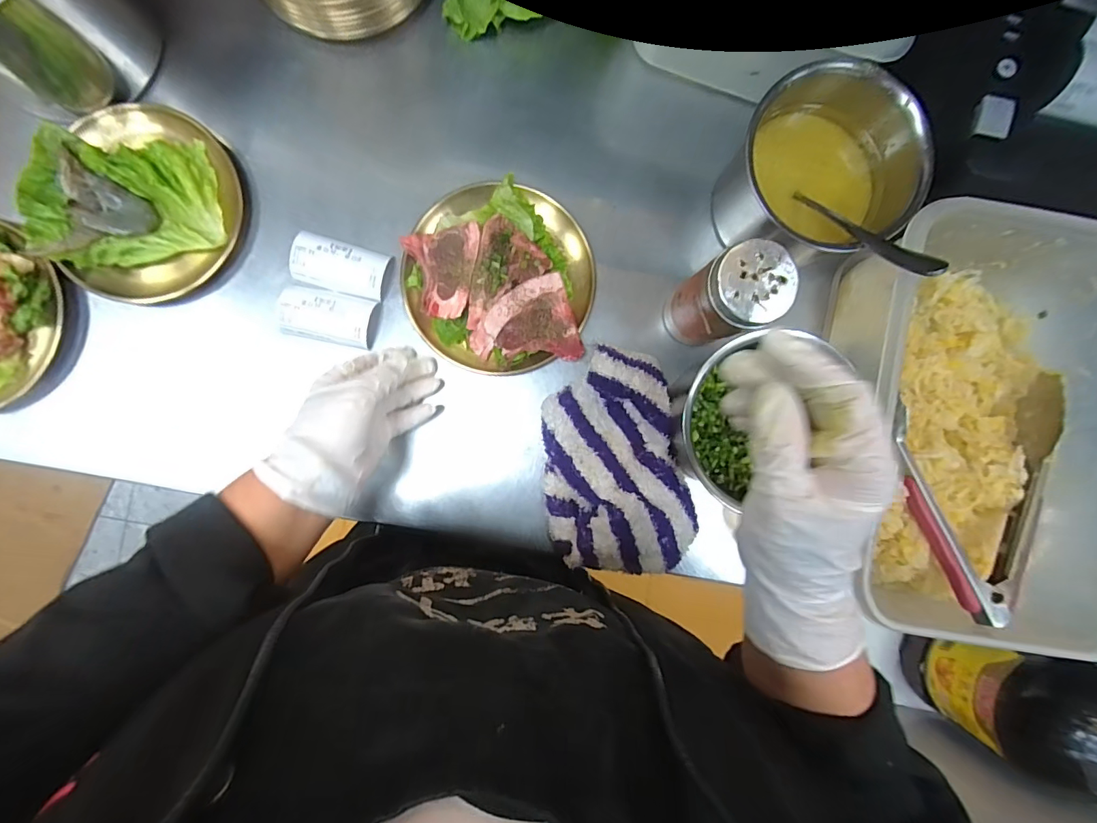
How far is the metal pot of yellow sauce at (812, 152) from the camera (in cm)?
38.3
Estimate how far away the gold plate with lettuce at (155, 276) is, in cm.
40.3
